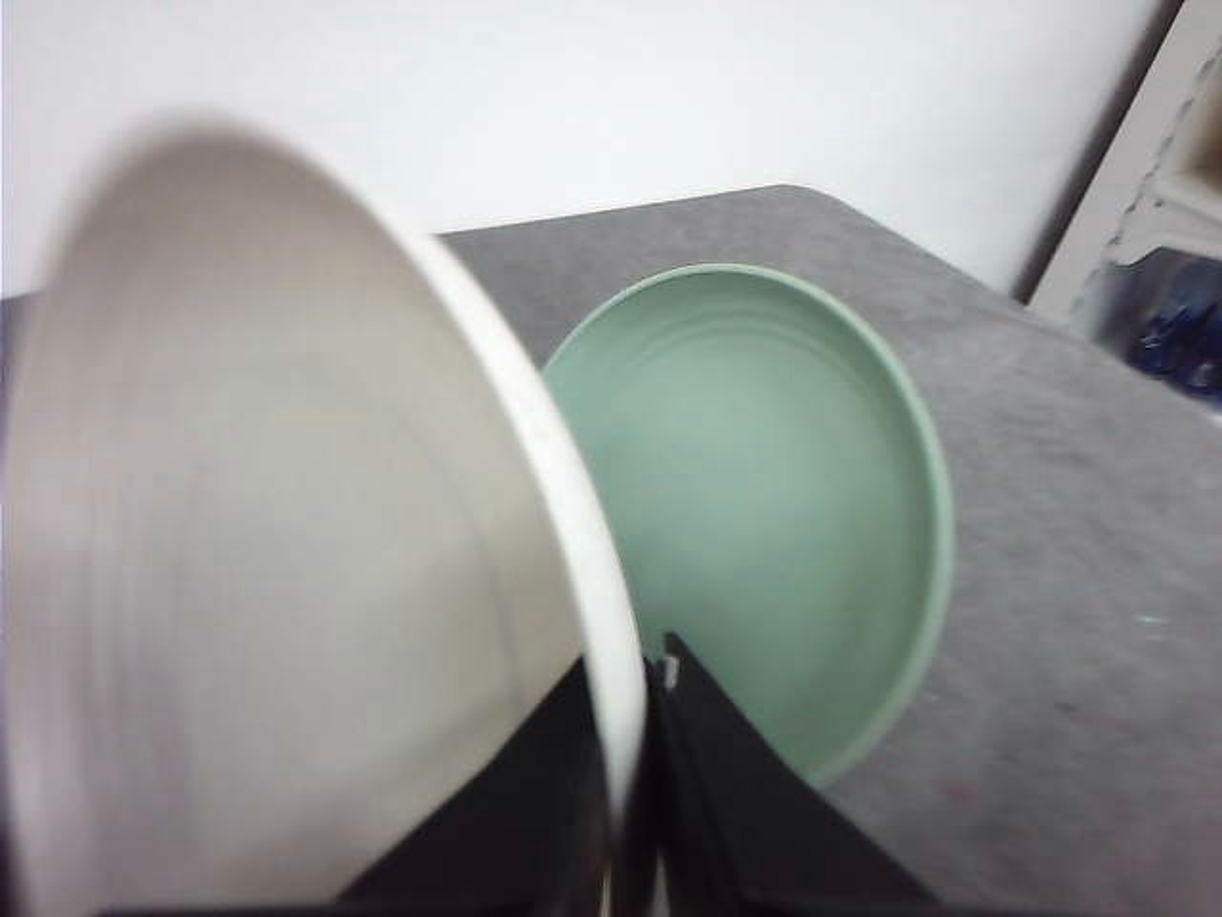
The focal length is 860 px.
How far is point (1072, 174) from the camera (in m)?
1.288
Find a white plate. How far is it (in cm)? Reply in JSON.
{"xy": [308, 543], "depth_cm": 17.2}
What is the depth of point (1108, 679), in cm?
45.3
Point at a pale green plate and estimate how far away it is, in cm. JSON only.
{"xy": [757, 438], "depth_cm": 33.5}
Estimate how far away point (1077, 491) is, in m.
0.579
